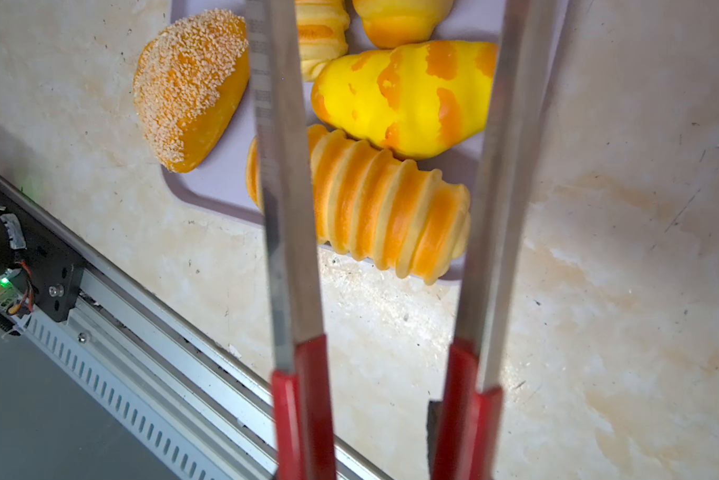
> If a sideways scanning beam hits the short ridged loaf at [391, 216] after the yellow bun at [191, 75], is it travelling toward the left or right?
right
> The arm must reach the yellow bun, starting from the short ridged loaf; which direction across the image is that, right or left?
left
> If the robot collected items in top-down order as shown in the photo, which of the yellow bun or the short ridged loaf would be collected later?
the short ridged loaf
